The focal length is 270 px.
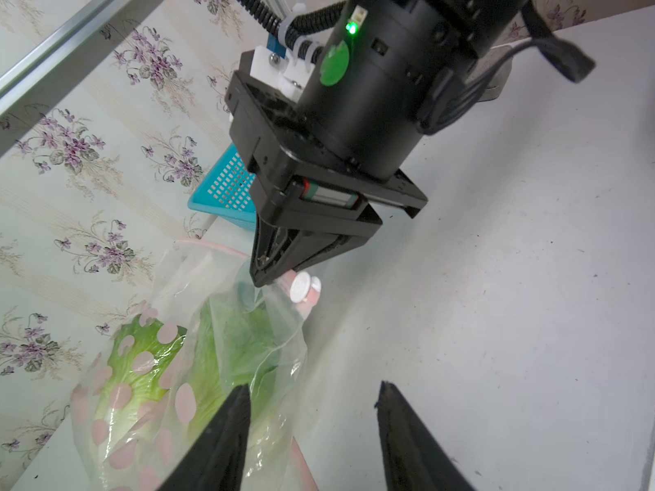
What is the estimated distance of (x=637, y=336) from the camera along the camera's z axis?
20.8 cm

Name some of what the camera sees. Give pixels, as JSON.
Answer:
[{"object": "zip-top bag", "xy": [279, 340]}]

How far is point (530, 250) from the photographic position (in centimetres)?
27.1

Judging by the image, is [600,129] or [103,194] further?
[103,194]

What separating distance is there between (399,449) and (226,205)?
0.551 meters

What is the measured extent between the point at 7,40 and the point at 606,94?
0.832 metres

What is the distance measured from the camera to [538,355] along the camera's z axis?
22.8 centimetres

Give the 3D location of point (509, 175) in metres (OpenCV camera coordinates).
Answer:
(0.208, -0.075, 0.326)

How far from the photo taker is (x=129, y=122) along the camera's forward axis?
545mm

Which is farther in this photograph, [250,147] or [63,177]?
[63,177]

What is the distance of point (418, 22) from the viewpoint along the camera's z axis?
0.089m

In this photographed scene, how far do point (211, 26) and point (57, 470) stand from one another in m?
0.873

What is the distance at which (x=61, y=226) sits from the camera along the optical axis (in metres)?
0.495

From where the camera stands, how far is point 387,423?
0.280 ft

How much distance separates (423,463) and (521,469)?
20.4cm

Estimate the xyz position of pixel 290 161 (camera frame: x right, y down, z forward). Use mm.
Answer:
(-13, -26, 89)

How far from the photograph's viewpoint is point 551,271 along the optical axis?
0.255 m

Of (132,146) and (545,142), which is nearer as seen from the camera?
(545,142)
